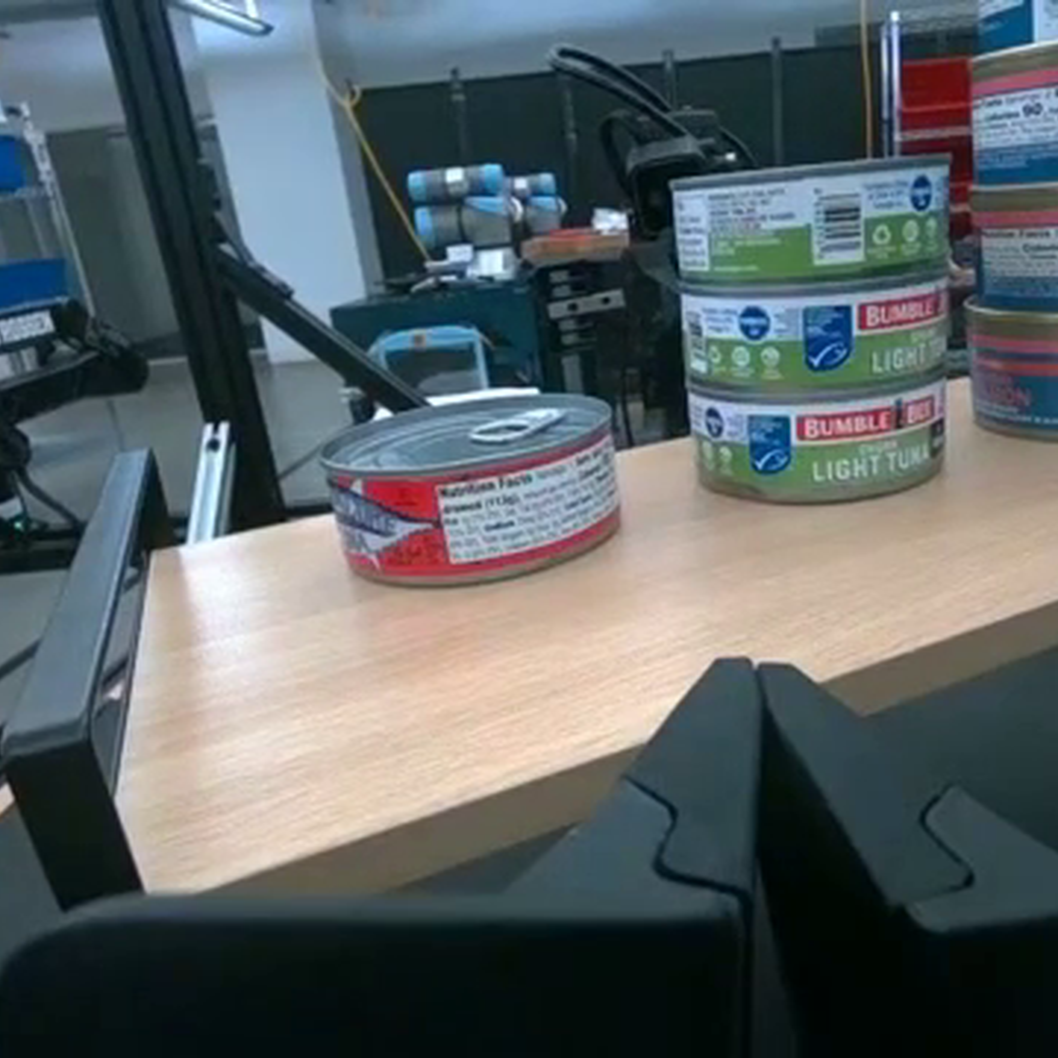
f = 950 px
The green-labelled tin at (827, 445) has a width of 32 millimetres.
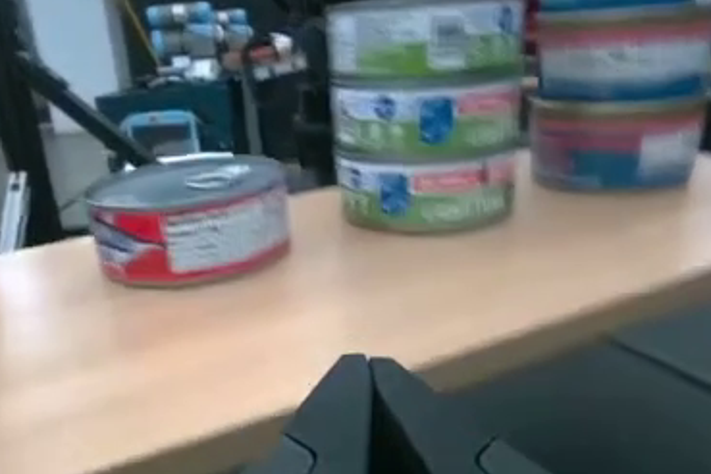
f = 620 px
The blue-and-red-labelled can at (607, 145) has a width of 41 millimetres.
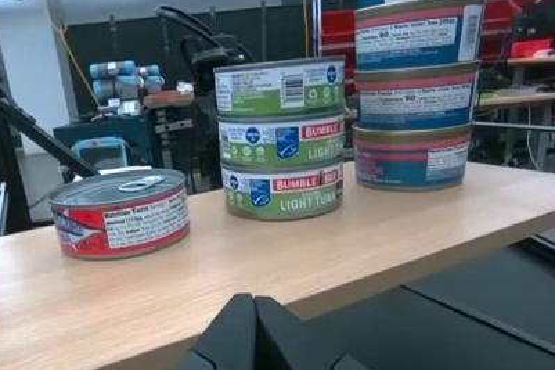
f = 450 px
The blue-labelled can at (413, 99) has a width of 40 millimetres.
